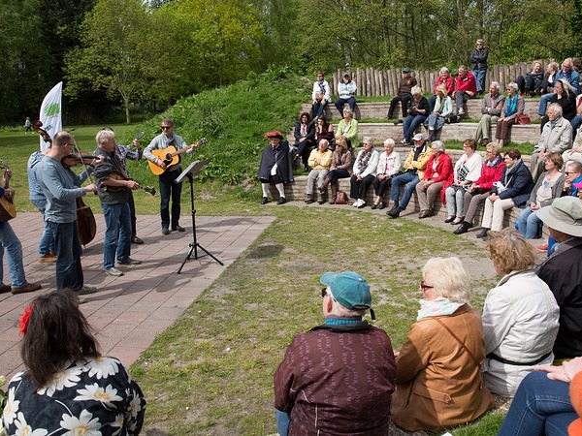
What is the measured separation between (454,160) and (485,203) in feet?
7.88

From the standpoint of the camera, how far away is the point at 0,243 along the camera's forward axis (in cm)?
622

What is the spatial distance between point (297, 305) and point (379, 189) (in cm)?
511

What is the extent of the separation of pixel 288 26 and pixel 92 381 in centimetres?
4807

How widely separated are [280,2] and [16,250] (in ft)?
149

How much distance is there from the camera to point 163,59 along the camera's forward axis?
126 feet

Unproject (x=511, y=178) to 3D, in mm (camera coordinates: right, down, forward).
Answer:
(3387, -603, 7984)

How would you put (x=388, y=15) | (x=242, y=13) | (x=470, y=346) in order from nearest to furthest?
(x=470, y=346)
(x=388, y=15)
(x=242, y=13)

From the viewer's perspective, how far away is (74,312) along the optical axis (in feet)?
8.29

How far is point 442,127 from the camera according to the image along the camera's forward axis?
12.2m

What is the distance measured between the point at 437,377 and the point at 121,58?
38.8 m

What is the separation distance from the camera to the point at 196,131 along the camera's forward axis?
13620mm

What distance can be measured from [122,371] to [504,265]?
2.34 meters

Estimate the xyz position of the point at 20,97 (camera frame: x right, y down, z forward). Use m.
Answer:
(-18.79, -8.43, 38.44)

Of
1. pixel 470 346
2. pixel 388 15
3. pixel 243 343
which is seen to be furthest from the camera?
pixel 388 15

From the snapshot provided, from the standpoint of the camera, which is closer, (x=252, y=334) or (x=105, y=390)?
(x=105, y=390)

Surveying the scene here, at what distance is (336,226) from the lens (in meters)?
8.99

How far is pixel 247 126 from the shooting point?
44.6ft

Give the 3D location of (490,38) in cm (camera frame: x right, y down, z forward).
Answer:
(994, -897, 2599)

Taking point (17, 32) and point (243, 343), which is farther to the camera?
point (17, 32)

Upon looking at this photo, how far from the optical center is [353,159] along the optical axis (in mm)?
11329

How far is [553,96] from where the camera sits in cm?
1058

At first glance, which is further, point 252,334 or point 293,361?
point 252,334
